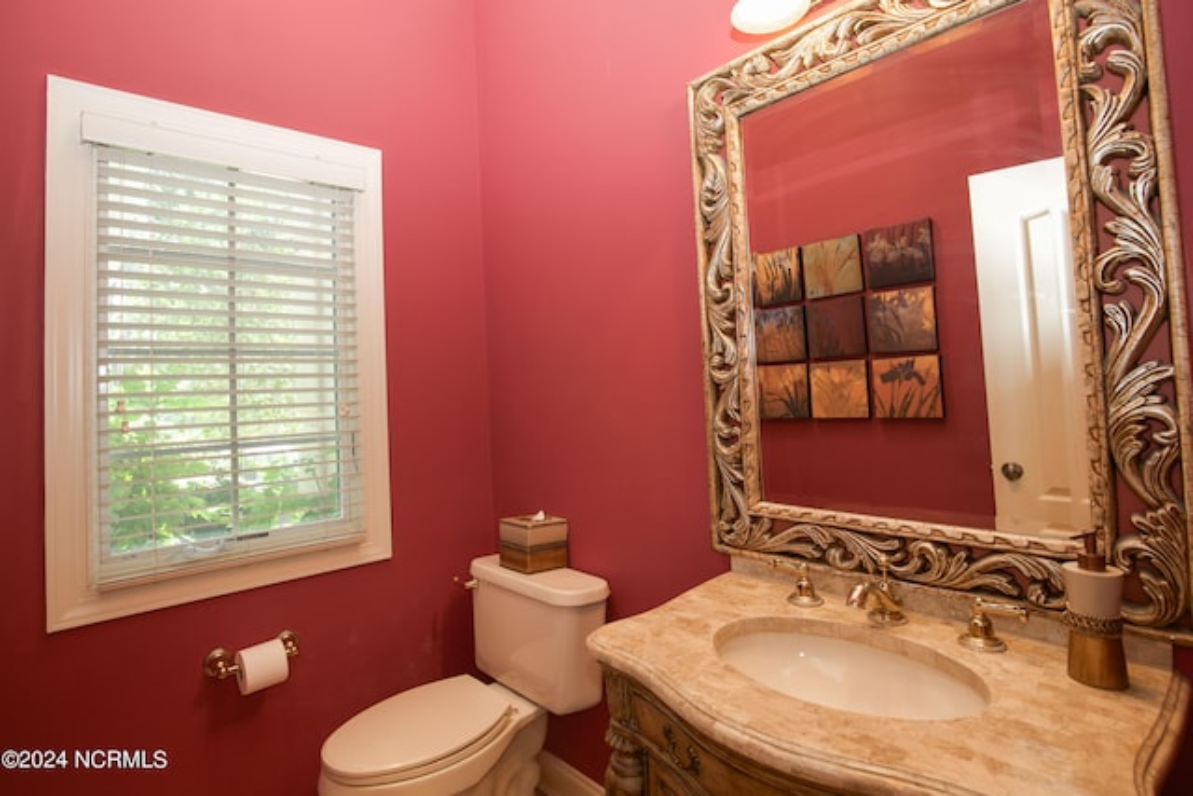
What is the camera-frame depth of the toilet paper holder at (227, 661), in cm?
146.4
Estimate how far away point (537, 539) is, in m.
1.690
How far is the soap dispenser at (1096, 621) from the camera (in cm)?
73.8
